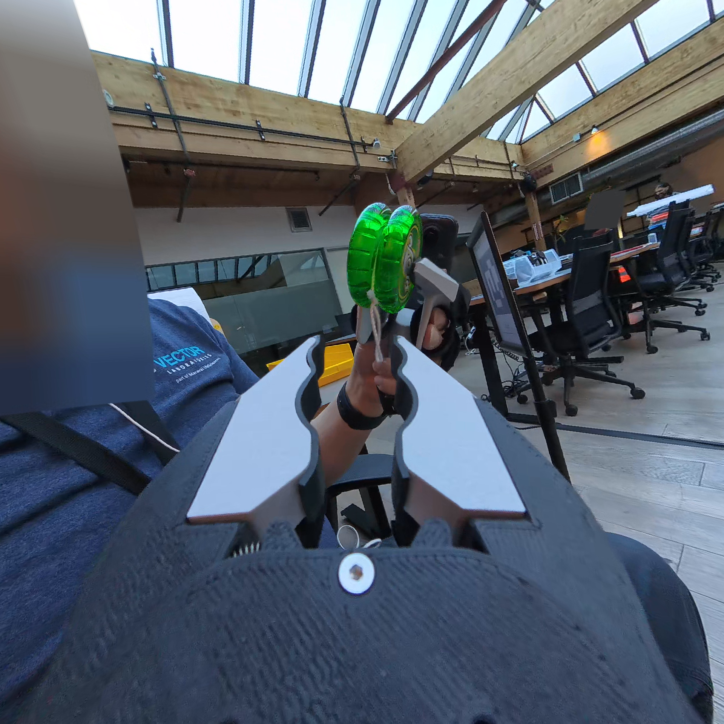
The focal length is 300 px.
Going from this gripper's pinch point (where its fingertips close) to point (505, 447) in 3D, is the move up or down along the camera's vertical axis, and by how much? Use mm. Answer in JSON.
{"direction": "down", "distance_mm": 35}

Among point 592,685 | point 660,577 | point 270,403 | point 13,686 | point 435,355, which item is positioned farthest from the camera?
point 660,577

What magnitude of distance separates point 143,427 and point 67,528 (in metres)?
0.080

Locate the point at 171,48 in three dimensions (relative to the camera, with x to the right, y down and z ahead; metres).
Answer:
(-2.005, -3.305, 3.202)

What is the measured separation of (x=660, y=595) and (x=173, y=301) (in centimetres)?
144.6

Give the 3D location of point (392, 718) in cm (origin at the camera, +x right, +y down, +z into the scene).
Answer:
(0.4, 4.4, 3.7)

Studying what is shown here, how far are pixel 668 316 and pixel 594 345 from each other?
2.372 metres

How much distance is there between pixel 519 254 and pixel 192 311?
82.36 inches

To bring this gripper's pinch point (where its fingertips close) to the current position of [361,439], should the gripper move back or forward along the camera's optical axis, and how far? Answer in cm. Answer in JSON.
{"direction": "forward", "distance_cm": 21.8}

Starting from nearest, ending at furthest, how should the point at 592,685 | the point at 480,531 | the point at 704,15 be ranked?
the point at 592,685 < the point at 480,531 < the point at 704,15

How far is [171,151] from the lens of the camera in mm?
3227

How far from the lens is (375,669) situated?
4.1 cm

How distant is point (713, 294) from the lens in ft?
12.383

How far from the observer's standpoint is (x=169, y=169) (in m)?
3.799

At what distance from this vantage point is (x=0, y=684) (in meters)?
0.132

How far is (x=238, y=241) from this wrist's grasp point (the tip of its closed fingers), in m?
5.405

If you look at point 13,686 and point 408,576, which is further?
point 13,686

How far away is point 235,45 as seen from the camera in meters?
3.558

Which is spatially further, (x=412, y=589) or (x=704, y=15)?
(x=704, y=15)

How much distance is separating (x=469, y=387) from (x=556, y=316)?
948 millimetres

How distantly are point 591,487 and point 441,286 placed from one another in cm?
148.7

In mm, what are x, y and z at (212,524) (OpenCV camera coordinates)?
(-30, 33, 62)

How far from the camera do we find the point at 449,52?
4.007 m

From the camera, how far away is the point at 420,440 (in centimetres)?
7.9

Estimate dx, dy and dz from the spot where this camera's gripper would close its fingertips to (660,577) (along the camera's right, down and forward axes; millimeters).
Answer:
(340, 258, 191)

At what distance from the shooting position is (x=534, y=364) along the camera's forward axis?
663 mm

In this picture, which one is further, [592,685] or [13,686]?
[13,686]
